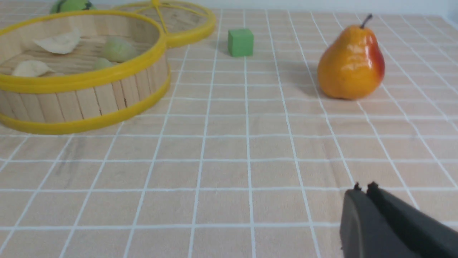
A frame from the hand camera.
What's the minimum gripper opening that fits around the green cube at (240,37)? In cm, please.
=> About 4.1 cm, judging by the image.
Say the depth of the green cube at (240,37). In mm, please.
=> Somewhere near 511 mm.
